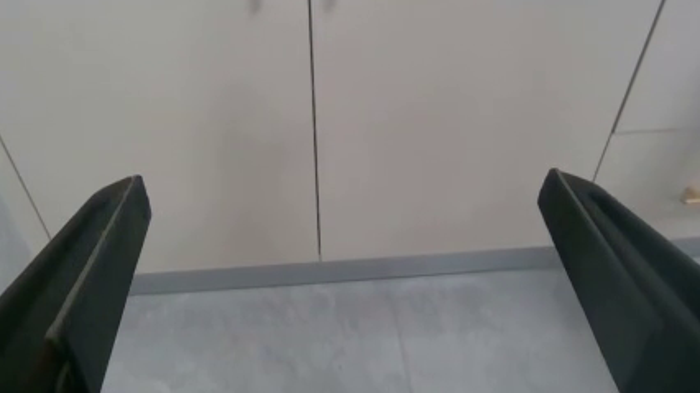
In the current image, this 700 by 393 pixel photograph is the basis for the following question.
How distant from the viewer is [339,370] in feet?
2.686

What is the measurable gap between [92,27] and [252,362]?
1.753 ft

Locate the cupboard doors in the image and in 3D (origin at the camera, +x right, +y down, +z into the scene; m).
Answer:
(194,61), at (-0.173, -0.149, 0.580)

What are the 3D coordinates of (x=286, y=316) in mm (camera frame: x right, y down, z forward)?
(-110, 203, 893)

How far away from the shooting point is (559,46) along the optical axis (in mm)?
632

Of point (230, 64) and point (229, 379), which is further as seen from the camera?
point (229, 379)

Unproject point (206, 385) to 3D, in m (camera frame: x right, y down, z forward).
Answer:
(-0.222, 0.289, 0.789)

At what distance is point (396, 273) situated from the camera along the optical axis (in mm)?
958

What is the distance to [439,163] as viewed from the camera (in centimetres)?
72.6

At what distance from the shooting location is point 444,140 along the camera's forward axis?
0.701 meters

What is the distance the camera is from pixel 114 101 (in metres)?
0.597

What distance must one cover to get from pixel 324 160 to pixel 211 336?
37.3 centimetres

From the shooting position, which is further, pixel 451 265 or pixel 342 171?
pixel 451 265

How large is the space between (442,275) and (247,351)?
1.211ft

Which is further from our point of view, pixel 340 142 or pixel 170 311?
pixel 170 311

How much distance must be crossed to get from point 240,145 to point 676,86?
0.545 metres

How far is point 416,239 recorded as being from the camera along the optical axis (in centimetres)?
82.5

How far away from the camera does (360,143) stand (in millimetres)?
688
